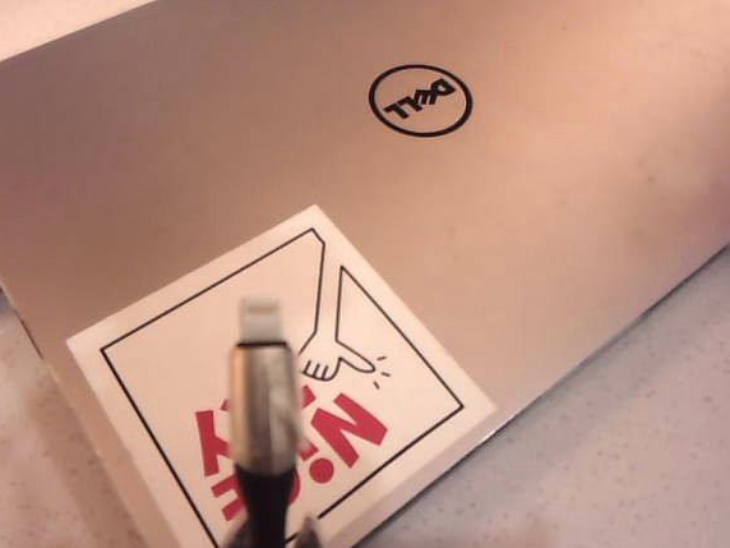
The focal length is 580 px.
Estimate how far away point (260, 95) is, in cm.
22.7
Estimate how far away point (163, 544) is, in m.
0.146
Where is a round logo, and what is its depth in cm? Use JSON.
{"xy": [416, 98], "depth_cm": 22.8}
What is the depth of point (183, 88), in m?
0.227
